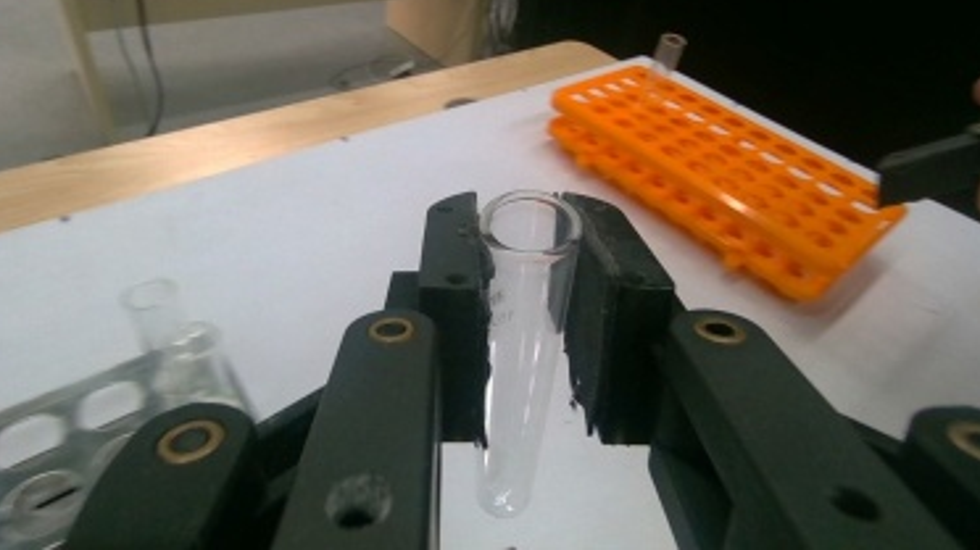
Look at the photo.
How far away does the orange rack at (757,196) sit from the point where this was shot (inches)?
15 inches
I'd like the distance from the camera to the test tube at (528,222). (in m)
0.10 meters
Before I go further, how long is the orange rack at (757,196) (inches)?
9 inches
